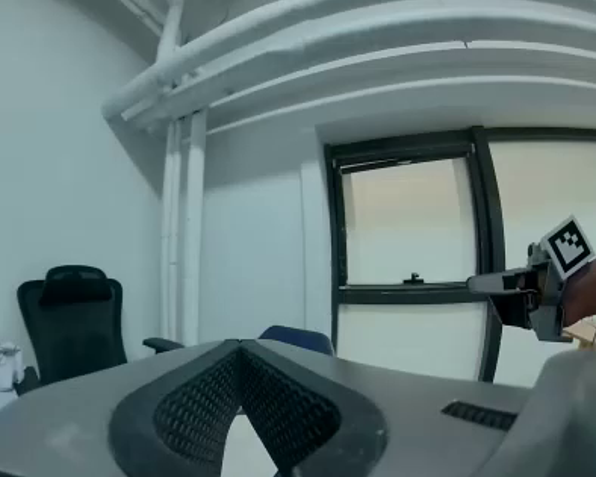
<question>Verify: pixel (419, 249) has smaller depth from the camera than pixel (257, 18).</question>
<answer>no</answer>
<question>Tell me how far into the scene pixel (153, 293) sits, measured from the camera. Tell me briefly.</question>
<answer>Around 1.29 m.</answer>
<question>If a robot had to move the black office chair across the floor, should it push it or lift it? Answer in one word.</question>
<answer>Push</answer>
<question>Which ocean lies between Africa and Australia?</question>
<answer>The Indian Ocean lies between Africa and Australia.</answer>
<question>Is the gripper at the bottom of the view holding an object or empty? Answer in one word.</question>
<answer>Empty</answer>
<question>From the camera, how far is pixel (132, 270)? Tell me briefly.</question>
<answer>1.14 m, roughly.</answer>
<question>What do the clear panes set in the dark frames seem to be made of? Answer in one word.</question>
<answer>Glass</answer>
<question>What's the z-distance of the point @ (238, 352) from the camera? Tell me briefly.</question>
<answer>Looks like 0.10 m.</answer>
